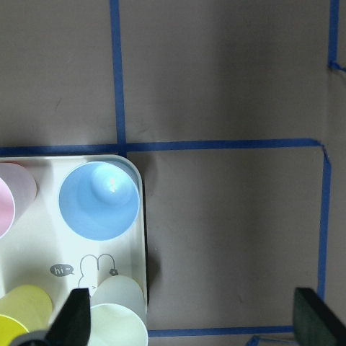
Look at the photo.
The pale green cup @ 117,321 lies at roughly 41.2 centimetres from the camera.
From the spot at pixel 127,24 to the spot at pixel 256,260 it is 31.3 centimetres.
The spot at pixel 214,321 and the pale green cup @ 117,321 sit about 12.3 centimetres from each other.
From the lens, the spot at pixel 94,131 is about 38.0 centimetres away.
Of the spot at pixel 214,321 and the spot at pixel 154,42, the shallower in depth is the spot at pixel 154,42.
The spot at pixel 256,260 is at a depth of 41.1 centimetres.
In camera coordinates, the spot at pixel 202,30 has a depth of 36.5 centimetres.
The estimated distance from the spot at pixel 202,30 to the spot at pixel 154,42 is 5.5 centimetres.
